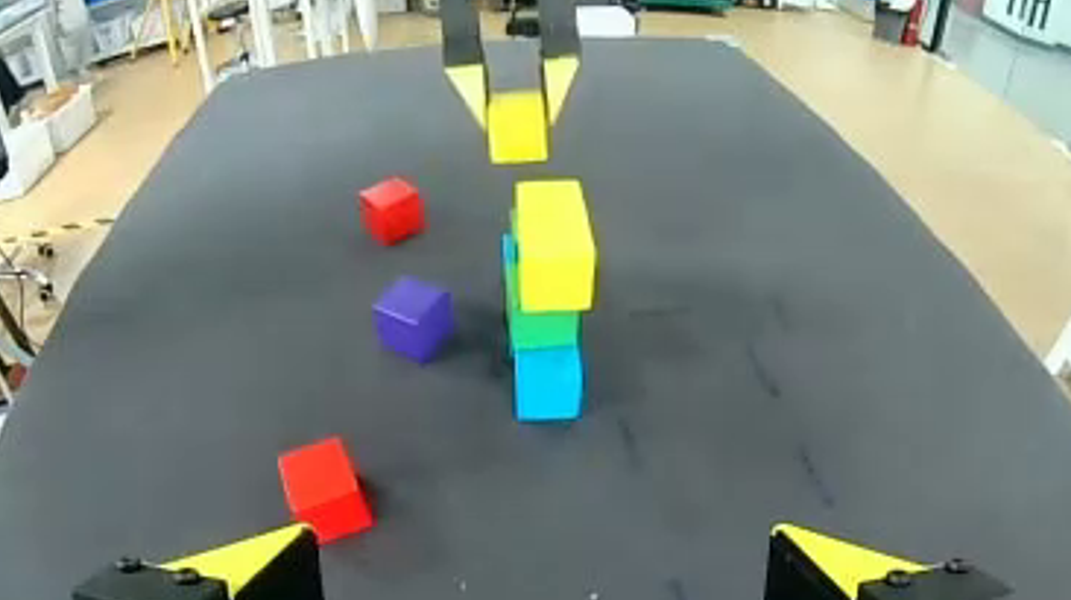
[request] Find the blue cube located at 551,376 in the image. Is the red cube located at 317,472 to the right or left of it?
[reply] left
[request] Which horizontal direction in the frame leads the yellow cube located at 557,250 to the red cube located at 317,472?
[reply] left
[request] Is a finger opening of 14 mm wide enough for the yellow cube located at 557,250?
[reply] Nope.
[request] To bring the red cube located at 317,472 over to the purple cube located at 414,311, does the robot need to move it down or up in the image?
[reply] up
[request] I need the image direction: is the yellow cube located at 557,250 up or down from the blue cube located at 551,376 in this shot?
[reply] up
